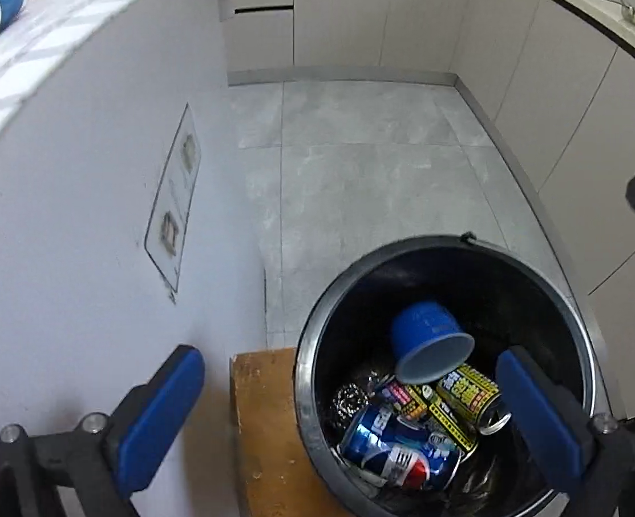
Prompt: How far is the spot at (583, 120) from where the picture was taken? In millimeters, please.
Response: 792

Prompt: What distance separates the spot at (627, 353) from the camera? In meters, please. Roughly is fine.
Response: 0.70

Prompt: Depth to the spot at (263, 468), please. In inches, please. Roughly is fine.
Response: 15

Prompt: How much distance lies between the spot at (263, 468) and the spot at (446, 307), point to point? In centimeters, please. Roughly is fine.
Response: 31

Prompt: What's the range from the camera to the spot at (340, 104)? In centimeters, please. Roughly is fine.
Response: 152

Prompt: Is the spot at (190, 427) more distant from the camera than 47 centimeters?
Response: No.

